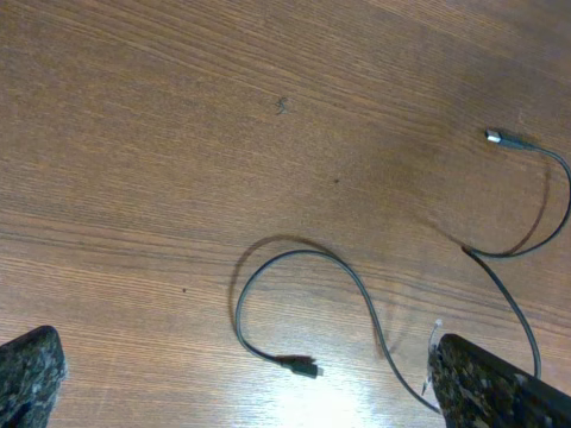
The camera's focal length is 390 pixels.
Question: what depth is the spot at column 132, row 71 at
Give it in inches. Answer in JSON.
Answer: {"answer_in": 11.7}

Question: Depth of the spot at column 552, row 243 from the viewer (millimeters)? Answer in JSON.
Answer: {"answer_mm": 457}

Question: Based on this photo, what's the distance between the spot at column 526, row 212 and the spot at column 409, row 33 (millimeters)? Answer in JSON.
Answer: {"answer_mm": 233}

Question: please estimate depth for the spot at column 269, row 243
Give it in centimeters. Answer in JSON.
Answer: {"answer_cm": 34.6}

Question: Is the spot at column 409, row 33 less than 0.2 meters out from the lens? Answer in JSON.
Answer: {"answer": false}

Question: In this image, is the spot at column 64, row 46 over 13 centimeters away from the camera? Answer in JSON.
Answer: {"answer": true}

